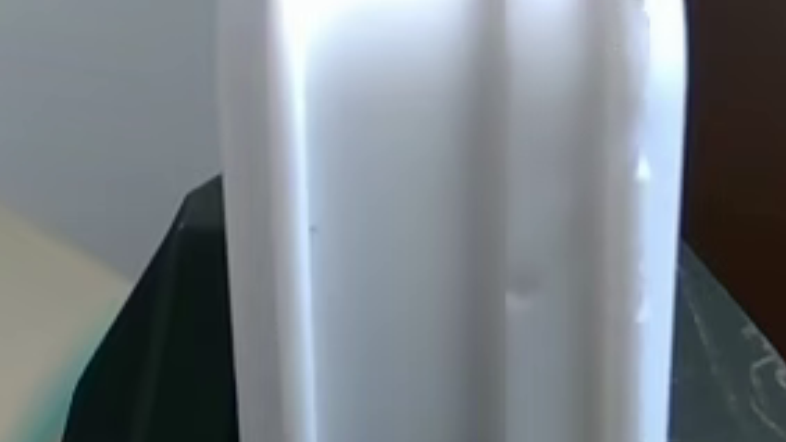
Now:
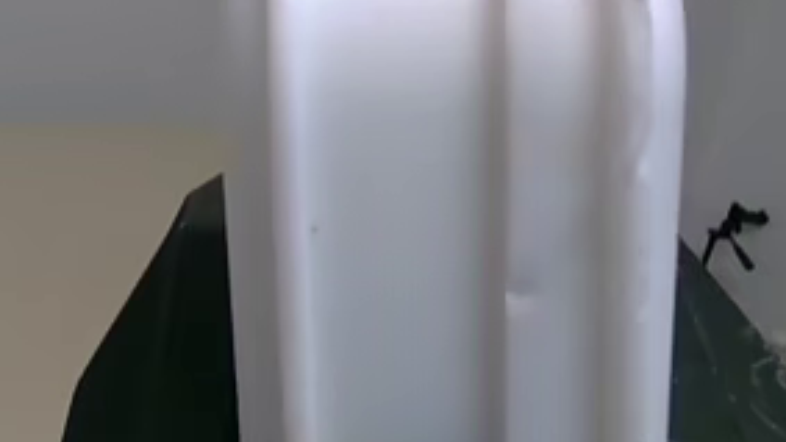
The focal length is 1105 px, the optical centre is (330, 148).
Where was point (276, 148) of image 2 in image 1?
moved
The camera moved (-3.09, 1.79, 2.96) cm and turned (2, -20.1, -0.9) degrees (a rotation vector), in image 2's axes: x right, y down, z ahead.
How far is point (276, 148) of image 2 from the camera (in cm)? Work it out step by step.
In image 1: it moved, so can't triangulate
Estimated depth ≈ 6.6 cm
